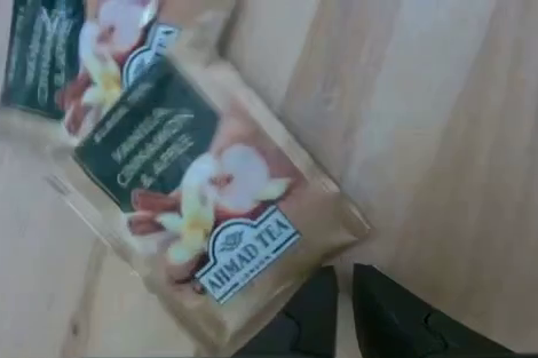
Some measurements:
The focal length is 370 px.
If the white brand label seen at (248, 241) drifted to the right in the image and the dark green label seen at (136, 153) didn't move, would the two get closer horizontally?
No.
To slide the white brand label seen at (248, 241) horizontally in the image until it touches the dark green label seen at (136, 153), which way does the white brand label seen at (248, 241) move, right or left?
Left.
